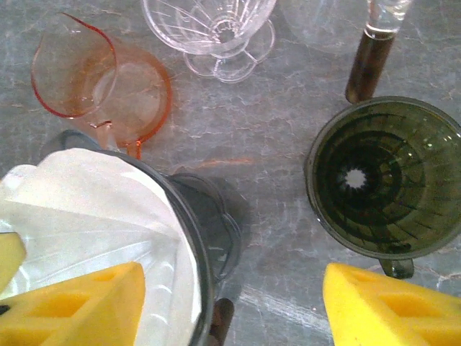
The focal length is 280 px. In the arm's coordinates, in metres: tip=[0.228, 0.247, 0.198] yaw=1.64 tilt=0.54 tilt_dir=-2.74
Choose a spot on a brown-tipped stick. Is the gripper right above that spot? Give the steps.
Brown-tipped stick: pixel (368, 65)
Where the gripper would land: (270, 217)
Gap right in the picture ≈ 0.075 m
Gap up in the picture ≈ 0.116 m
Picture right, in the arm's axes = (cos(yaw), sin(yaw)) = (cos(1.64), sin(1.64)) = (-0.069, 0.998)
Picture up, in the arm's axes = (-sin(yaw), cos(yaw)) = (-0.998, -0.069)
Move = gap right × picture right + gap up × picture up = 0.075 × (-0.069, 0.998) + 0.116 × (-0.998, -0.069) = (-0.121, 0.067) m
Goal = tip + move = (0.228, 0.247) + (-0.121, 0.067) = (0.107, 0.314) m
Distance to move = √((-0.121)² + 0.067²) = 0.138 m
Lined up (within 0.02 m)? 0.138 ≥ 0.02, so no
